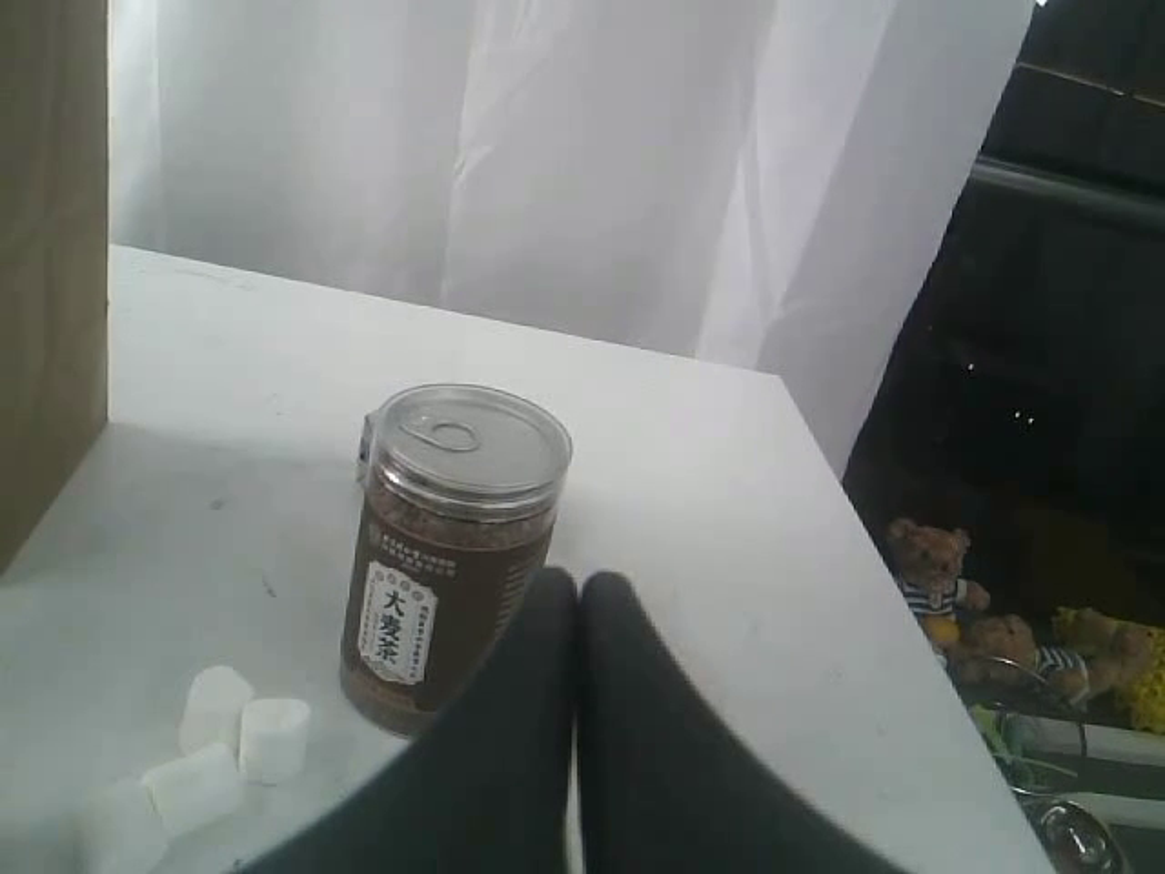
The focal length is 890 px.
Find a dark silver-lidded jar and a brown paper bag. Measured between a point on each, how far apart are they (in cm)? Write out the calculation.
Dark silver-lidded jar: at (445, 545), depth ~ 31.3 cm
Brown paper bag: at (46, 275), depth ~ 39.4 cm
Offset across the image ~ 21.2 cm
Depth offset = 39.4 - 31.3 = 8.1 cm
Distance = sqrt(offset across the image**2 + depth offset**2) = sqrt(21.2**2 + 8.1**2) = 22.7 cm
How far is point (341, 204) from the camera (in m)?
0.779
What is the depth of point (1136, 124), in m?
1.565
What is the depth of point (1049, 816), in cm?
129.0
